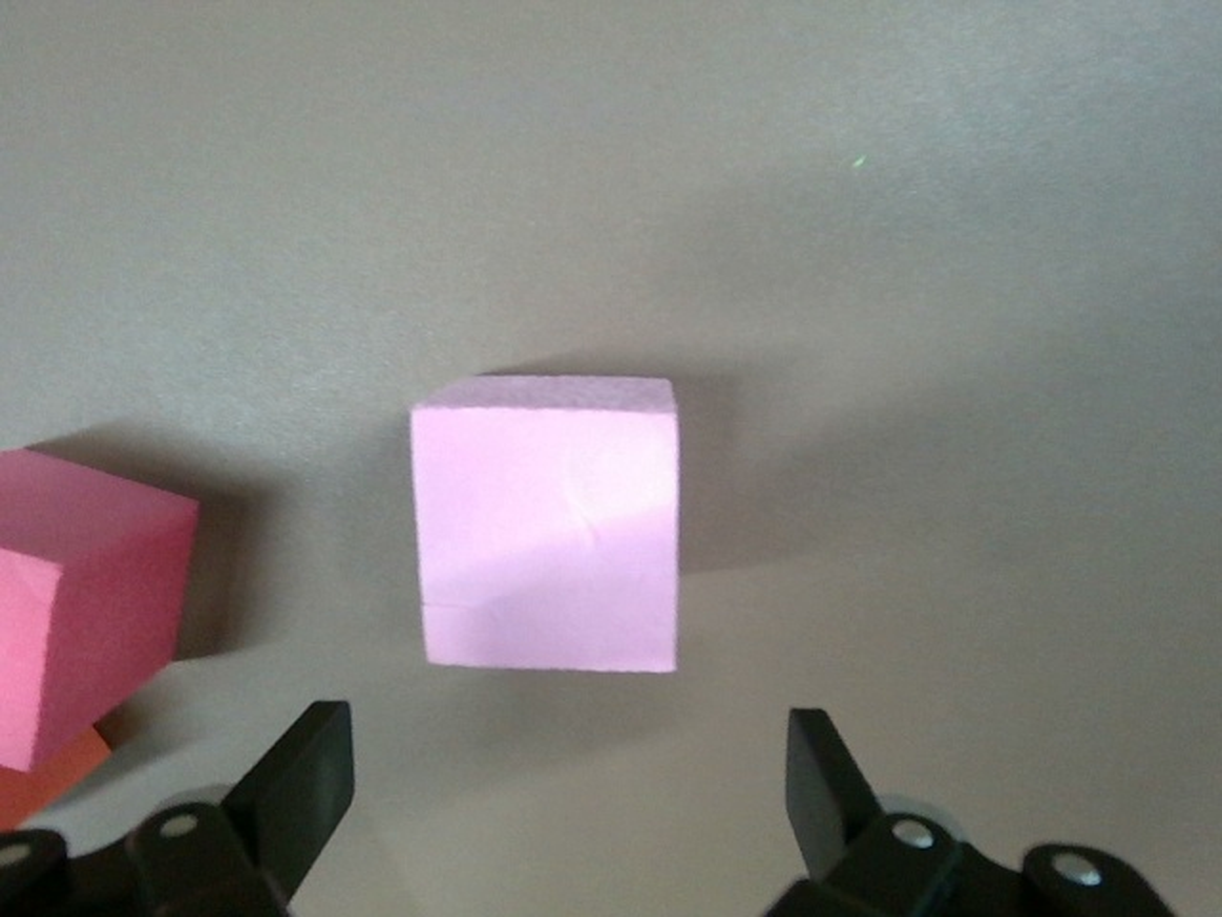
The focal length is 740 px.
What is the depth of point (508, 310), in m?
0.217
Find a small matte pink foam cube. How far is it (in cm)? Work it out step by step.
Pixel: (545, 476)
Endpoints: (419, 524), (676, 524)
Span in the image = 676 - 419 = 257 px
Real span ≈ 5.9 cm
Depth = focal length × real span / span in the image = 740 × 5.9 / 257 = 17.0 cm
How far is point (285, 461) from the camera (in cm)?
23.1
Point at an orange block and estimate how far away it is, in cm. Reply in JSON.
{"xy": [65, 772], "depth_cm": 24.1}
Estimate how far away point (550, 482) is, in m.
0.168
